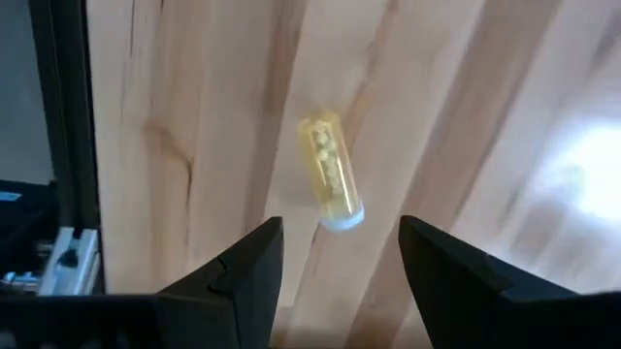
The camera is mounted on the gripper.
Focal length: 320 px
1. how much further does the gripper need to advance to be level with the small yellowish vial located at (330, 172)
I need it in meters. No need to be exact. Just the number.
0.08
